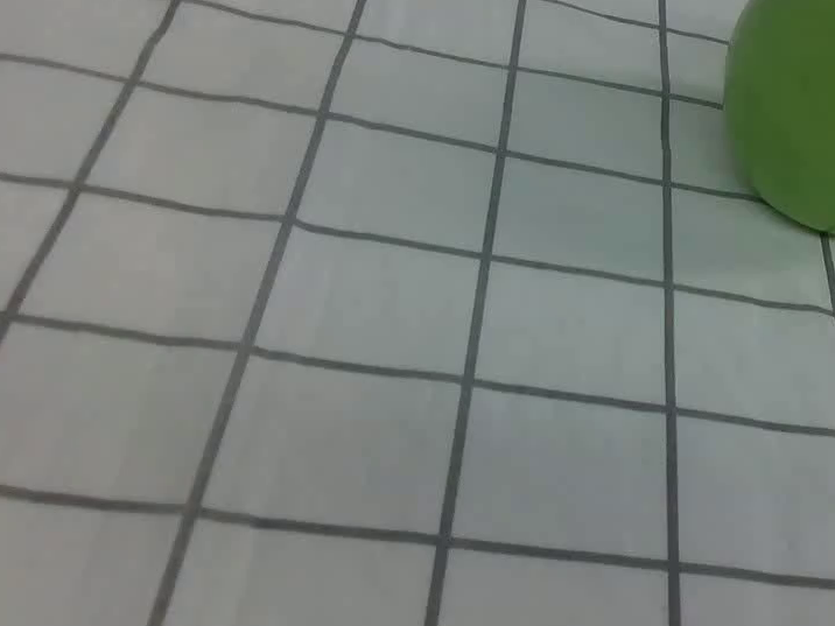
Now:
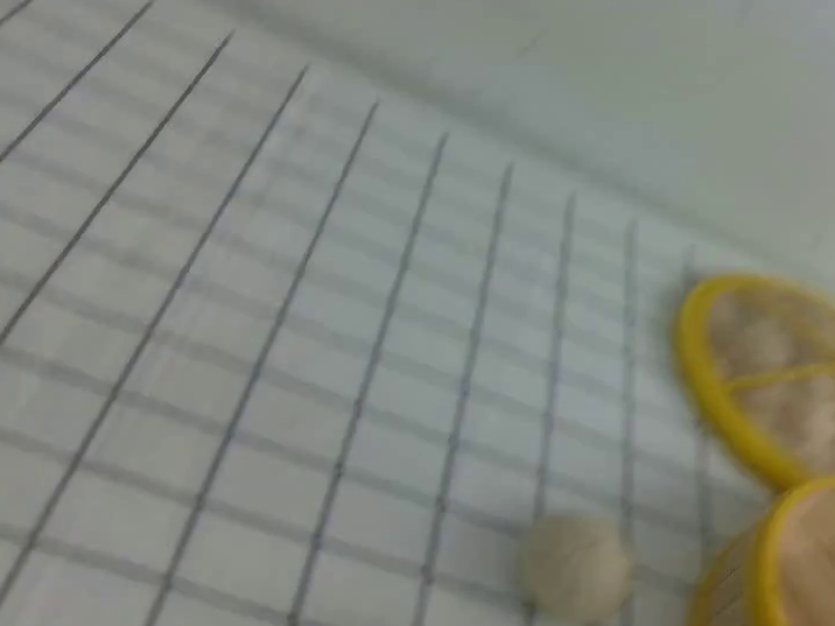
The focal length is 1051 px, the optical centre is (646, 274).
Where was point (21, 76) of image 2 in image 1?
out of view
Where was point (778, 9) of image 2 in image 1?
out of view
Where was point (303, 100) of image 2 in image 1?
out of view
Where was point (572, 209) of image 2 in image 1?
out of view
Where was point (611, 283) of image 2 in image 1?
out of view
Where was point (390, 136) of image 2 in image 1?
out of view
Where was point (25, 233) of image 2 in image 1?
out of view
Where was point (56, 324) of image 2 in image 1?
out of view
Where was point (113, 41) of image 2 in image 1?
out of view
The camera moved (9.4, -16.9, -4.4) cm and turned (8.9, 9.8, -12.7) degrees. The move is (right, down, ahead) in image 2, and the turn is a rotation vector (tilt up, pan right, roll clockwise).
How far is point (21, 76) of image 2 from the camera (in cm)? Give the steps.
Match in image 1: out of view, so can't triangulate
Estimated depth ≈ 55.1 cm
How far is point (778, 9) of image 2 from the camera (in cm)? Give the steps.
Match in image 1: out of view, so can't triangulate
Estimated depth ≈ 71.6 cm
